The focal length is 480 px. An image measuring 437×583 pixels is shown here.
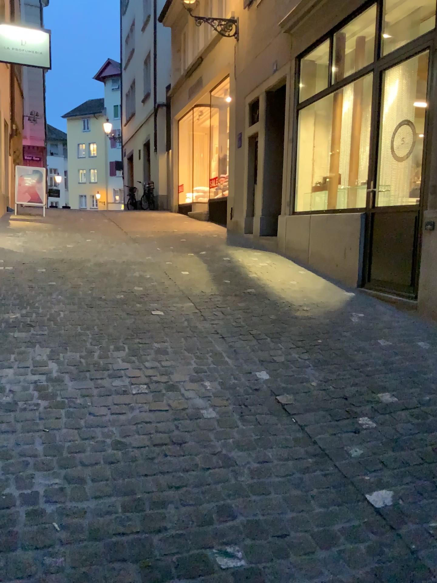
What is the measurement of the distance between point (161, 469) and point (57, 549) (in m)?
0.55

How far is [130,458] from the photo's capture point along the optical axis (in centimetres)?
212

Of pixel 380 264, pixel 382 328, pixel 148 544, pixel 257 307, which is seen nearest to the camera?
pixel 148 544

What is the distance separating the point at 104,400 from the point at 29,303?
2.02 metres

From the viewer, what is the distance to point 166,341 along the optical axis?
3557mm

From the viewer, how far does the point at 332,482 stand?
2.09 meters

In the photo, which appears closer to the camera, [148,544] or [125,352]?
[148,544]

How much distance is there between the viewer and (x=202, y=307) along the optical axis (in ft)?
14.8

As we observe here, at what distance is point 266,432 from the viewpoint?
2447mm

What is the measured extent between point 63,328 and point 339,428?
2181 millimetres

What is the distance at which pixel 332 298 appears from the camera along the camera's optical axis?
493cm

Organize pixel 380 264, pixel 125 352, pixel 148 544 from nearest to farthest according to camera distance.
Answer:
pixel 148 544 → pixel 125 352 → pixel 380 264

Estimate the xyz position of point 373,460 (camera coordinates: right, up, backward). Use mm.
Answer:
(733, -823, -2266)

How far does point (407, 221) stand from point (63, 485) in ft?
12.7

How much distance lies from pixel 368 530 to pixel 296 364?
154 cm

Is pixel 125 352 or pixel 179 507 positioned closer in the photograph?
pixel 179 507

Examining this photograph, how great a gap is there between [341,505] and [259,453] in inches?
17.7

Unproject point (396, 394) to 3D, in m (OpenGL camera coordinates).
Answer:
(1.08, -0.66, -2.90)

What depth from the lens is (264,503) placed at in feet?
6.28

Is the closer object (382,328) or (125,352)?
(125,352)

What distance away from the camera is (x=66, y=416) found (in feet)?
7.93

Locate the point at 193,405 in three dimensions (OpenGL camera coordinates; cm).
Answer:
(-13, -66, -266)

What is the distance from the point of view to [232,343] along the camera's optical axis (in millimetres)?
3623
